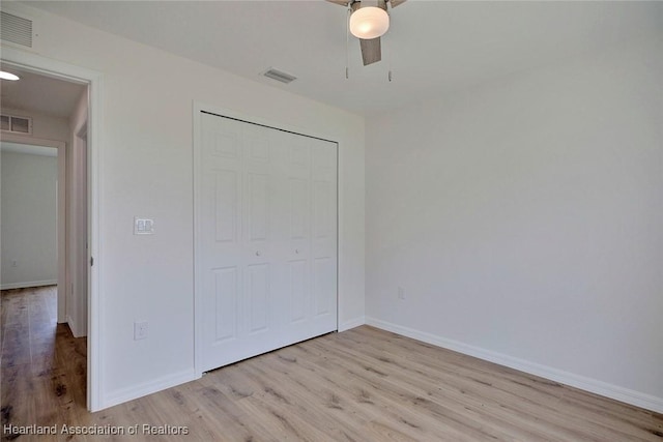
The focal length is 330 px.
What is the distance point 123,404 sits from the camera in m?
2.17

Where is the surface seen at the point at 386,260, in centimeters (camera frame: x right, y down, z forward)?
(63, 45, 372)

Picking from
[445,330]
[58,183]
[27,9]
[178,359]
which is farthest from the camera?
[58,183]

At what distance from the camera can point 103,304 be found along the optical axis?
2137 mm

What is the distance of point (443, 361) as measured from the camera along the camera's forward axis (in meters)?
2.87

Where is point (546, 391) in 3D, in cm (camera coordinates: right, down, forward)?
(154, 123, 236)

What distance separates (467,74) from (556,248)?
157 centimetres

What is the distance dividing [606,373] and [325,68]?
3050 millimetres

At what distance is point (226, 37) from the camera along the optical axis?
2215 mm

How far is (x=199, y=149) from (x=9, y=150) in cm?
553

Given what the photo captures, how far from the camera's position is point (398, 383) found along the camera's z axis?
97.8 inches

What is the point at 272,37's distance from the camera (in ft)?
7.25

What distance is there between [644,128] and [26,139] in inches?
218

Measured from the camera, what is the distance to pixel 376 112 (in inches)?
147

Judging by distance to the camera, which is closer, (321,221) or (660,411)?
(660,411)

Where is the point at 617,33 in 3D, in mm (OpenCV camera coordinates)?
(1880, -1231, 2156)

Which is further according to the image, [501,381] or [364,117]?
[364,117]

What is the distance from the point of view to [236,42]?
2.27m

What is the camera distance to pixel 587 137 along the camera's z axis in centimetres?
239

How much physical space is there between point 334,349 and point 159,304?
161cm

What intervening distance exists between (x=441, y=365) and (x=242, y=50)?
296 cm

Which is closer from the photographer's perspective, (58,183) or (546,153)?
(546,153)

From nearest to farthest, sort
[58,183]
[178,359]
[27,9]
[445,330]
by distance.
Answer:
1. [27,9]
2. [178,359]
3. [445,330]
4. [58,183]
